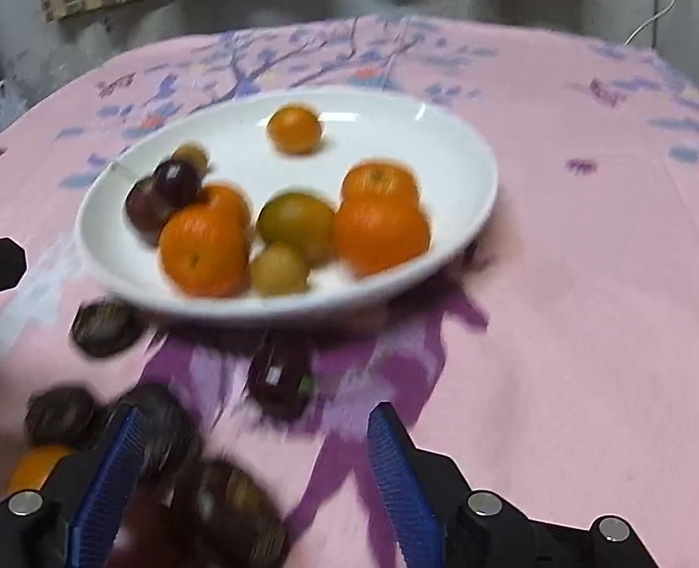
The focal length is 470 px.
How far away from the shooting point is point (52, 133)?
17.83 inches

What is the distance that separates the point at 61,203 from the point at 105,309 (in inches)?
7.08

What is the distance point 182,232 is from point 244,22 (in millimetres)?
1089

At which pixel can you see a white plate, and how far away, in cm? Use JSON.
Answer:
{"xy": [452, 157], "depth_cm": 29.2}

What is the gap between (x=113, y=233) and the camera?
261mm

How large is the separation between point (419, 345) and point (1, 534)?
178mm

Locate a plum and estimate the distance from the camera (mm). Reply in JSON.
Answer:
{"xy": [277, 373], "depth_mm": 177}

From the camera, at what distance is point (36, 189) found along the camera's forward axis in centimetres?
35.3

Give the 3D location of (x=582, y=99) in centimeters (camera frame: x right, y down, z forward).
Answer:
(24.6, -18.4, 41.2)

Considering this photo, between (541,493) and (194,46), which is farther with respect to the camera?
(194,46)

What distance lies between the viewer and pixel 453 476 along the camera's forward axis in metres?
0.088

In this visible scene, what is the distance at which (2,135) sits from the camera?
47.5 cm

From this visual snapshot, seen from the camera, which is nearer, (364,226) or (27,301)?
(364,226)

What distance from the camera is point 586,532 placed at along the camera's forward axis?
0.247ft

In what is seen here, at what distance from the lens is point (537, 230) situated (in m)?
0.262

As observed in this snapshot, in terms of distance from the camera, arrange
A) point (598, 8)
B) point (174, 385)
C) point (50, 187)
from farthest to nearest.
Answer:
point (598, 8) > point (50, 187) > point (174, 385)

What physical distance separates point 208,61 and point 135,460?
0.586 meters

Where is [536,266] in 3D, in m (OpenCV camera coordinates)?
(0.102, -0.010, 0.239)

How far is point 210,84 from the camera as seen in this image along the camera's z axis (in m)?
0.489
